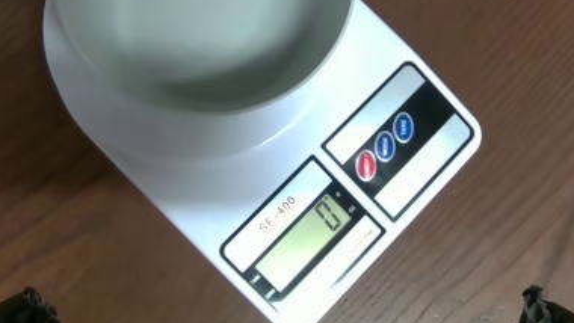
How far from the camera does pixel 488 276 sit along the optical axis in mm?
268

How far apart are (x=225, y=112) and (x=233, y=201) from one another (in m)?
0.070

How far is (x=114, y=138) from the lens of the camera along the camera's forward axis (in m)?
0.226

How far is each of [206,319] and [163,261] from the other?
0.037 m

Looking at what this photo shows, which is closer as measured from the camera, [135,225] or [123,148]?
[123,148]

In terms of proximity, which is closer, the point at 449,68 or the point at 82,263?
the point at 82,263

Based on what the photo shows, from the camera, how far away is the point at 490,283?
0.268 meters

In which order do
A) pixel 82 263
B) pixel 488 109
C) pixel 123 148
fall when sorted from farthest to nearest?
pixel 488 109 → pixel 82 263 → pixel 123 148

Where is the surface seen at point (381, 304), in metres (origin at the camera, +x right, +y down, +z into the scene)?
(0.050, 0.076, 0.263)

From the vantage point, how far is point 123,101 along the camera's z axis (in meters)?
0.226

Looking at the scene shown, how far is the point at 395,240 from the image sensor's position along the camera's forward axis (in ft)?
0.879

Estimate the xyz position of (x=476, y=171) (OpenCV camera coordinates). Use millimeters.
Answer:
(107, 6, 276)

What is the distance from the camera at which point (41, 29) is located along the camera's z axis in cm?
27.2

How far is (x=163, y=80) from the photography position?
228 millimetres

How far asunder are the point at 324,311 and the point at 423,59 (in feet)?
0.499

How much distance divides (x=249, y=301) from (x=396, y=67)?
142 mm

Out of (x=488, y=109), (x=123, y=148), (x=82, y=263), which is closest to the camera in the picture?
(x=123, y=148)

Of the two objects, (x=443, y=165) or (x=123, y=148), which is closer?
(x=123, y=148)

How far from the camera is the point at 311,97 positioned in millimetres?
252

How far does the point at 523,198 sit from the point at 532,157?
25mm

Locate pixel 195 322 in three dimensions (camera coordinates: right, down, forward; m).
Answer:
(-0.047, 0.083, 0.255)

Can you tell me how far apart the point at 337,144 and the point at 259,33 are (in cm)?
6.8

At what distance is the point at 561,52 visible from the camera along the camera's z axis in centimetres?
29.0
